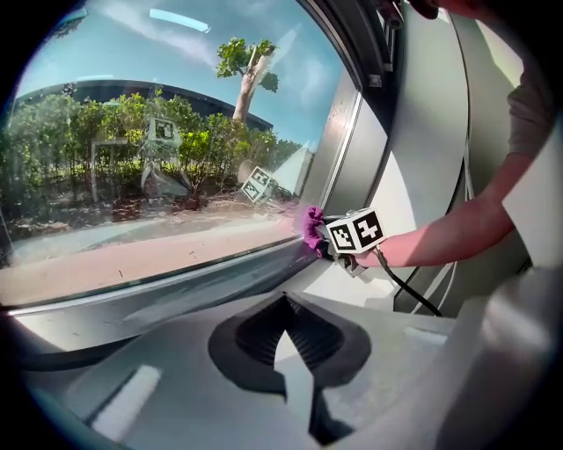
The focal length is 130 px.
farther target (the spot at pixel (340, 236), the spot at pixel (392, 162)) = The spot at pixel (392, 162).
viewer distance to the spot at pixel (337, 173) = 40.7 centimetres.
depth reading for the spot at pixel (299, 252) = 36.0 centimetres.
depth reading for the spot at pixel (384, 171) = 34.3 centimetres.
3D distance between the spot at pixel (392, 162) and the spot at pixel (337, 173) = 18.5 centimetres.
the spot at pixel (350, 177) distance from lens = 38.7 centimetres.
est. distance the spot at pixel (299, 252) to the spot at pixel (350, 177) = 28.9 centimetres.
